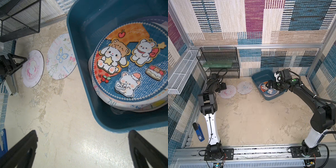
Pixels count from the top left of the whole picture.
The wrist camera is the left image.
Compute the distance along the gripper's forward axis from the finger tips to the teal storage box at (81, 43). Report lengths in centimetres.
27.5 centimetres.
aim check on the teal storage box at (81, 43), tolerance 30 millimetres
No.
